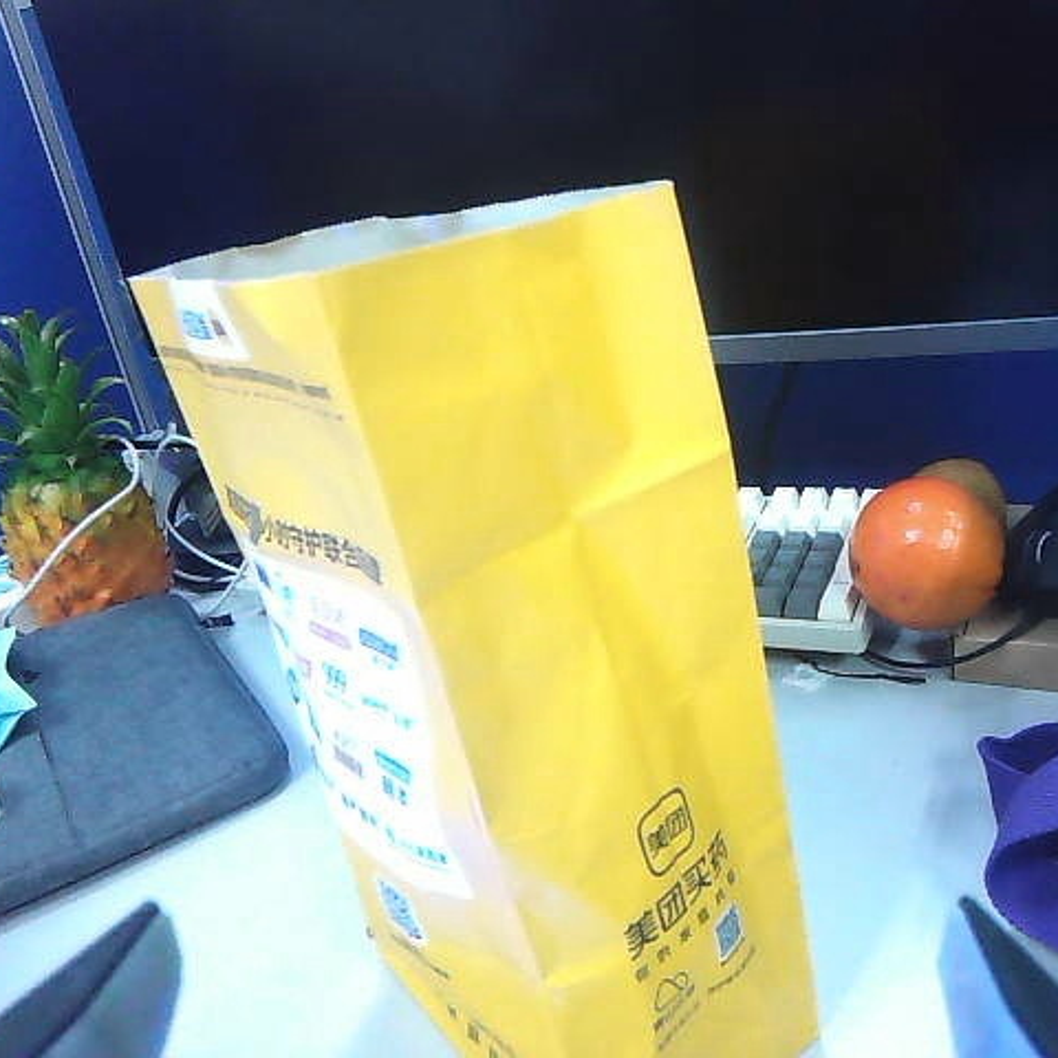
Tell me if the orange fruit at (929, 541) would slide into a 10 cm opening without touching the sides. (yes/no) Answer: Yes.
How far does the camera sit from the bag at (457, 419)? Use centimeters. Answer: 21.2 cm.
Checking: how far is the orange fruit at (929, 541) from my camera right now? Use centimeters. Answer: 49.9 cm.
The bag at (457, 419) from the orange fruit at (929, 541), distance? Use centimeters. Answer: 34.0 cm.
